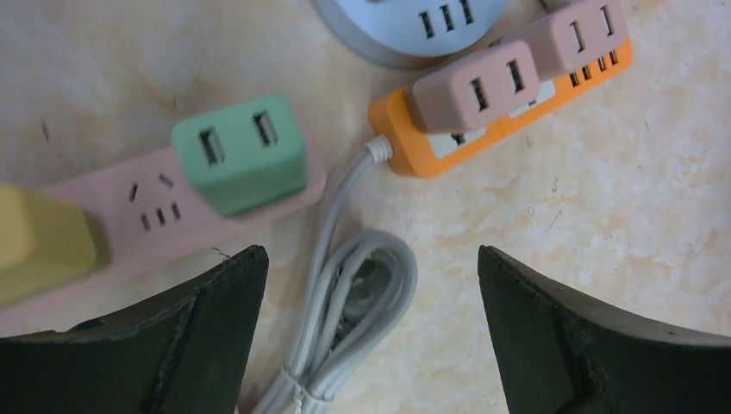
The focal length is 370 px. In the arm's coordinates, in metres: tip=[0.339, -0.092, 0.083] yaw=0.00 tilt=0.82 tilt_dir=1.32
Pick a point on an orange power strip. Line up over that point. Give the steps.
Orange power strip: at (415, 159)
Spot straight below the gripper: (340, 230)
Error right in the picture ~ 0.033 m
Error up in the picture ~ 0.040 m
Picture right, in the arm's axes = (cos(yaw), sin(yaw)) = (cos(0.00), sin(0.00)) = (1.000, 0.000)
Picture up, in the arm's axes = (-sin(yaw), cos(yaw)) = (0.000, 1.000)
Move = error right * picture right + error up * picture up = 0.033 * (1.000, 0.000) + 0.040 * (0.000, 1.000) = (0.033, 0.040) m
New position = tip + move = (0.339, -0.092) + (0.033, 0.040) = (0.372, -0.052) m
Length of the move = sqrt(0.033**2 + 0.040**2) = 0.052 m
Lined up before the move (within 0.02 m)? 0.052 >= 0.02, so no
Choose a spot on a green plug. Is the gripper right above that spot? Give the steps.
Green plug: at (245, 155)
Spot straight below the gripper: (340, 230)
Error right in the picture ~ -0.047 m
Error up in the picture ~ 0.038 m
Picture right, in the arm's axes = (cos(yaw), sin(yaw)) = (cos(0.00), sin(0.00)) = (1.000, 0.000)
Picture up, in the arm's axes = (-sin(yaw), cos(yaw)) = (0.000, 1.000)
Move = error right * picture right + error up * picture up = -0.047 * (1.000, 0.000) + 0.038 * (0.000, 1.000) = (-0.047, 0.038) m
New position = tip + move = (0.339, -0.092) + (-0.047, 0.038) = (0.292, -0.054) m
Length of the move = sqrt((-0.047)**2 + 0.038**2) = 0.060 m
Lined up (within 0.02 m)? 0.060 >= 0.02, so no
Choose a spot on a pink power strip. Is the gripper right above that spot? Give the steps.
Pink power strip: at (147, 220)
Spot straight below the gripper: (340, 230)
Error right in the picture ~ -0.089 m
Error up in the picture ~ 0.012 m
Picture right, in the arm's axes = (cos(yaw), sin(yaw)) = (cos(0.00), sin(0.00)) = (1.000, 0.000)
Picture up, in the arm's axes = (-sin(yaw), cos(yaw)) = (0.000, 1.000)
Move = error right * picture right + error up * picture up = -0.089 * (1.000, 0.000) + 0.012 * (0.000, 1.000) = (-0.089, 0.012) m
New position = tip + move = (0.339, -0.092) + (-0.089, 0.012) = (0.250, -0.080) m
Length of the move = sqrt((-0.089)**2 + 0.012**2) = 0.090 m
Lined up (within 0.02 m)? 0.090 >= 0.02, so no
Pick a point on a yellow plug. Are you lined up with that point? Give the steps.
Yellow plug: at (44, 242)
Spot straight below the gripper: (340, 230)
Error right in the picture ~ -0.109 m
Error up in the picture ~ 0.009 m (as if seen from straight overhead; perspective puts the point's pixel below the landing spot)
Picture right, in the arm's axes = (cos(yaw), sin(yaw)) = (cos(0.00), sin(0.00)) = (1.000, 0.000)
Picture up, in the arm's axes = (-sin(yaw), cos(yaw)) = (0.000, 1.000)
Move = error right * picture right + error up * picture up = -0.109 * (1.000, 0.000) + 0.009 * (0.000, 1.000) = (-0.109, 0.009) m
New position = tip + move = (0.339, -0.092) + (-0.109, 0.009) = (0.230, -0.083) m
Length of the move = sqrt((-0.109)**2 + 0.009**2) = 0.109 m
Lined up (within 0.02 m)? 0.109 >= 0.02, so no
